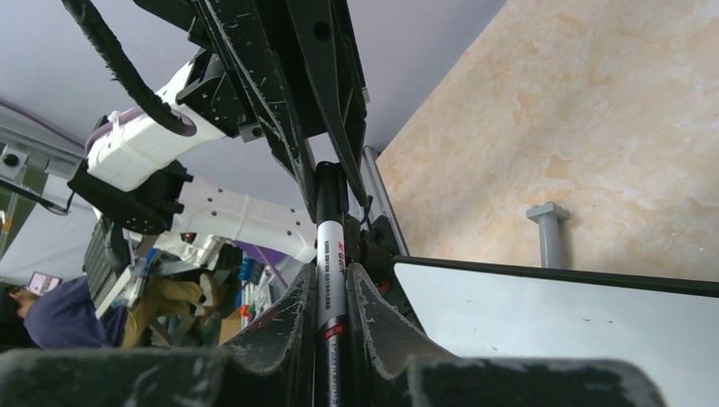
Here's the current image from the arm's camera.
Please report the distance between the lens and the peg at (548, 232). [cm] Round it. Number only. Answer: 43
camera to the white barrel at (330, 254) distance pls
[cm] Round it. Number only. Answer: 14
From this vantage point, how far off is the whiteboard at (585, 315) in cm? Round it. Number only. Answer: 23
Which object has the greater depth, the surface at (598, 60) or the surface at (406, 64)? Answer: surface at (406, 64)
